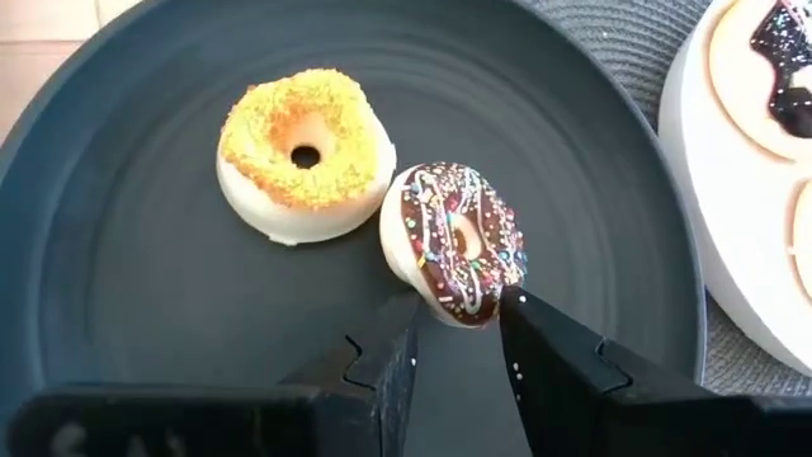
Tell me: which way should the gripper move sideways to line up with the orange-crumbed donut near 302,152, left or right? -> left
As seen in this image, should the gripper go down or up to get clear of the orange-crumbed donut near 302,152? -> down
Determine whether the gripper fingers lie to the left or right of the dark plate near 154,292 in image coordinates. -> right
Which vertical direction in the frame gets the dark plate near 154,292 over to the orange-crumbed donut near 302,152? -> up
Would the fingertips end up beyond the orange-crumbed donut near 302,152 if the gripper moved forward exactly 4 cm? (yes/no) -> yes
